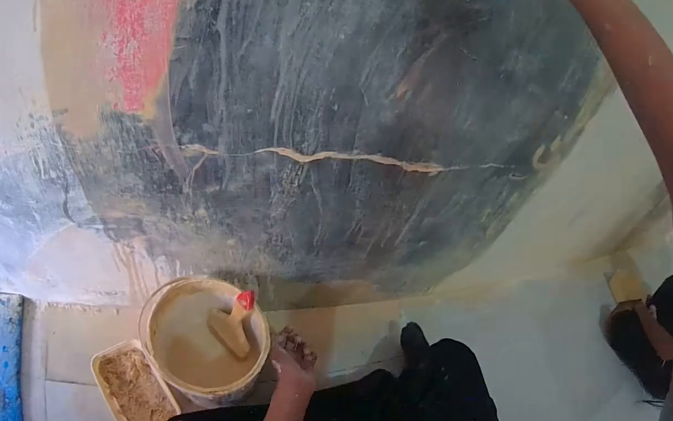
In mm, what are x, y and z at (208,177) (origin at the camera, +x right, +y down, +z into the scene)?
(-154, -39, 390)

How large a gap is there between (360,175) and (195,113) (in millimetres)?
223

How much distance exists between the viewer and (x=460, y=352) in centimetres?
55.5

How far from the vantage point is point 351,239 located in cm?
55.4

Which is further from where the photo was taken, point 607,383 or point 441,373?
point 607,383

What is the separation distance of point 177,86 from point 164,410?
1.706 ft

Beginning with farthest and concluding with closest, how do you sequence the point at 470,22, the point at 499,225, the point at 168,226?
the point at 499,225
the point at 168,226
the point at 470,22

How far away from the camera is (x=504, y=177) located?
1.716ft

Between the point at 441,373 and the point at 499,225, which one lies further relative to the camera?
the point at 499,225

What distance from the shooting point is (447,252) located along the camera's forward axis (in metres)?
0.671

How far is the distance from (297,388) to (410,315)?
0.401 meters

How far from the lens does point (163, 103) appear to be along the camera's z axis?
0.301 meters

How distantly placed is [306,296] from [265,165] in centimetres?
36.3

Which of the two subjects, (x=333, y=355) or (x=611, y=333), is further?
(x=611, y=333)

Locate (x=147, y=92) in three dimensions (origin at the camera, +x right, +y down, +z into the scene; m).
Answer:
(-0.188, -0.113, 0.286)

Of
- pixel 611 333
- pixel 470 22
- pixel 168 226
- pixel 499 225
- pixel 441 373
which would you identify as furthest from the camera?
pixel 611 333

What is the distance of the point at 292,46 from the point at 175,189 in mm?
225

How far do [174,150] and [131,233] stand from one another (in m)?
0.178

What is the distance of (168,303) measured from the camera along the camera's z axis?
469mm

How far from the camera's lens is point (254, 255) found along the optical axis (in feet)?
1.741

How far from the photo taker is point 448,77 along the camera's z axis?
1.157 feet

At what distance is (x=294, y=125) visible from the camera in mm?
363

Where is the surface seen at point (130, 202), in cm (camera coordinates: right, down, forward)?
(-26.7, -0.8, 38.4)
